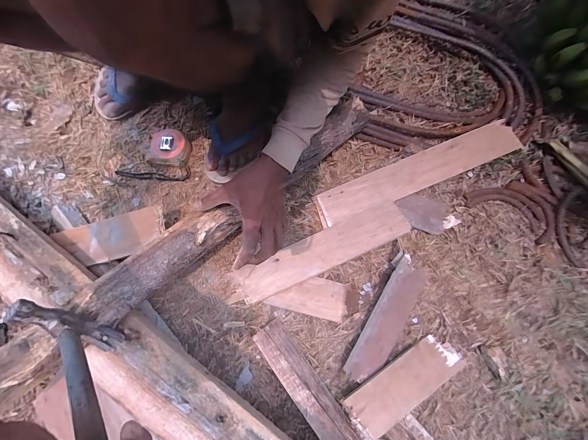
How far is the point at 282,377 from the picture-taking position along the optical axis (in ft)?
1.632

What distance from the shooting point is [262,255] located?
0.447 meters

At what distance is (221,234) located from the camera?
46.2 cm

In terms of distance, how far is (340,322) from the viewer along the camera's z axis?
53.3 centimetres

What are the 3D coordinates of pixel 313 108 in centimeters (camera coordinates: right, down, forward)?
(2.8, -16.4, 41.3)

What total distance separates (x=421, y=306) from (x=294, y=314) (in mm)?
249

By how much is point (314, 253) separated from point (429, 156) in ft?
1.025

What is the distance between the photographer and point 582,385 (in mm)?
513

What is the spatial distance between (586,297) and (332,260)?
49.9 centimetres

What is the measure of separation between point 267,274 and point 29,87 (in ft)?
2.320

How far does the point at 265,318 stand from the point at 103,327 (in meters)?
0.267

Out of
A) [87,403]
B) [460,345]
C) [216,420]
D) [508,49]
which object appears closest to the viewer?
[87,403]

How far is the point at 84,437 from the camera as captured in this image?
21.7cm

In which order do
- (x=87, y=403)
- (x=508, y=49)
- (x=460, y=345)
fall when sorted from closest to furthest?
(x=87, y=403) → (x=460, y=345) → (x=508, y=49)

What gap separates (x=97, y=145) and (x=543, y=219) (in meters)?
0.976

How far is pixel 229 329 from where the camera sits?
542mm

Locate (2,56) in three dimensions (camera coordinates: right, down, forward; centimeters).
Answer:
(-67.5, -37.8, 64.8)

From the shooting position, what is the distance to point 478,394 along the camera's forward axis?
520mm

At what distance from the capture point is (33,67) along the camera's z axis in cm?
65.2

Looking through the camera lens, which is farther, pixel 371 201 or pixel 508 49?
pixel 508 49

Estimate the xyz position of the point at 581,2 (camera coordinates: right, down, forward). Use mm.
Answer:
(550, -418, 536)

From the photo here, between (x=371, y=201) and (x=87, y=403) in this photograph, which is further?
(x=371, y=201)

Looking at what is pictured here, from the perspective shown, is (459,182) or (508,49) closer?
(459,182)
